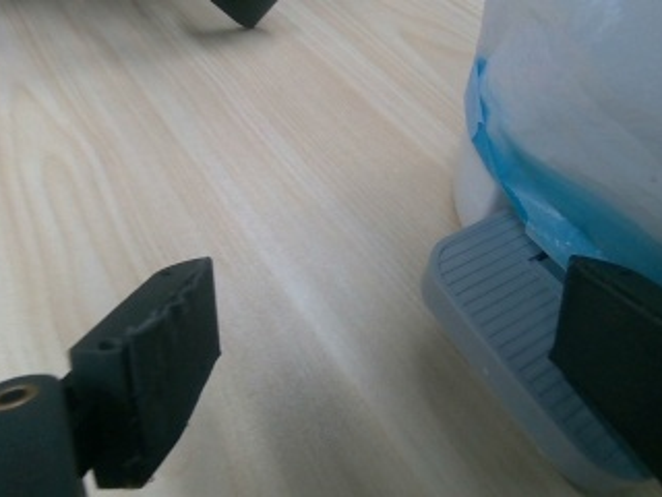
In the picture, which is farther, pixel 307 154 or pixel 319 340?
pixel 307 154

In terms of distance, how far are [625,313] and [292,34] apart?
0.688 ft

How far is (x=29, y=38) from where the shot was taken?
0.703ft

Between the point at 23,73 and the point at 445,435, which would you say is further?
the point at 23,73

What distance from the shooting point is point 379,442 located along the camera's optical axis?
0.398 ft

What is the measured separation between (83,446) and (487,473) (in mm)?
100

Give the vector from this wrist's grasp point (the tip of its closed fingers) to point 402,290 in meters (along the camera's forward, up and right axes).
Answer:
(0.036, -0.008, 0.011)

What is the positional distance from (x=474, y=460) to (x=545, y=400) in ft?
0.144

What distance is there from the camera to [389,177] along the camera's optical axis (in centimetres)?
17.6

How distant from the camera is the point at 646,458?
0.069 meters

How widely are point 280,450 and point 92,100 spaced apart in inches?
6.41

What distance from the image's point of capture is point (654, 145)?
0.225 feet

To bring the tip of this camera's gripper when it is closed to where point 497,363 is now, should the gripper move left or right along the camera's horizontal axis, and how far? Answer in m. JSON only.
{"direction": "right", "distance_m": 0.022}

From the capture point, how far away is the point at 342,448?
120 mm

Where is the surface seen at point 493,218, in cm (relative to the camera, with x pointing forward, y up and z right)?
(10.9, 0.7, 4.0)

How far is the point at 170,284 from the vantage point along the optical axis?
3.14 inches

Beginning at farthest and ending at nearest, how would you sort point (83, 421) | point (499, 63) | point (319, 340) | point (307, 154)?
point (307, 154) → point (319, 340) → point (499, 63) → point (83, 421)

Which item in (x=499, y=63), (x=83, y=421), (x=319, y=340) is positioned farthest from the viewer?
(x=319, y=340)

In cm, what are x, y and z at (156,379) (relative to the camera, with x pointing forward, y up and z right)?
(6.8, -2.0, -2.6)

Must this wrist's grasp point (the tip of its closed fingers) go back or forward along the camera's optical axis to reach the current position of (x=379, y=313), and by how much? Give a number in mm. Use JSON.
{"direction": "forward", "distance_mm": 31}

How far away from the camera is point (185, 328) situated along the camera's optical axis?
0.078 m

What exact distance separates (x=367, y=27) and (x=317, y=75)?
0.051m

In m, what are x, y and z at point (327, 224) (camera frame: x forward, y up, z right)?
(0.162, 0.009, -0.001)

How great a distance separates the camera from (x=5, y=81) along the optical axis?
19.6 cm

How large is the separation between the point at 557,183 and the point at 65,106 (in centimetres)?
19.0

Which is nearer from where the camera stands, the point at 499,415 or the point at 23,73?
the point at 499,415

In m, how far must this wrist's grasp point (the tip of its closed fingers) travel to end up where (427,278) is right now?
0.014
